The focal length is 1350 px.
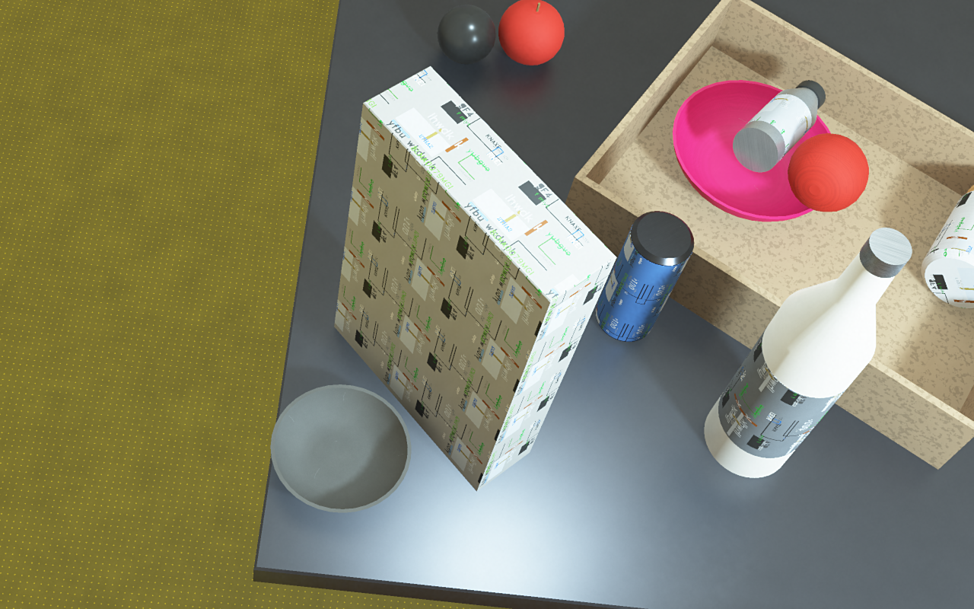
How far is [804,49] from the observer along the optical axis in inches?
52.25

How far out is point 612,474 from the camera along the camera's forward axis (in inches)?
44.36

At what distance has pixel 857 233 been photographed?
4.255 ft

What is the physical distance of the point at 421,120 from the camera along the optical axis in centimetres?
90.1

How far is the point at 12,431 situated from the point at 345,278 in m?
1.16

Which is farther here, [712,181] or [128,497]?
[128,497]

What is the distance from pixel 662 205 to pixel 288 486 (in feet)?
1.50

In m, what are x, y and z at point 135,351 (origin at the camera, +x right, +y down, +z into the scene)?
(-0.557, 0.074, 2.147)

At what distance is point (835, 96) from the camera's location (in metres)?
1.35

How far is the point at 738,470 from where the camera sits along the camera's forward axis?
3.740 ft

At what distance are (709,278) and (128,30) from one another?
5.327ft

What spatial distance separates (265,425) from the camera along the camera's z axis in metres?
2.12

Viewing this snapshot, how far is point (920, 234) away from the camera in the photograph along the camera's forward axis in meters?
1.31

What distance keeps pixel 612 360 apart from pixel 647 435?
76mm

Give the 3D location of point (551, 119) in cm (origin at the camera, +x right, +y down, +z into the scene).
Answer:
(6.2, -17.9, 131.2)

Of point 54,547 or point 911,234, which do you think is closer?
point 911,234

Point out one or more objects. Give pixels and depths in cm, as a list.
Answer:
- bottle [803, 362]: 98.9 cm
- box [462, 275]: 91.9 cm

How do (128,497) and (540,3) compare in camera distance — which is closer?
(540,3)
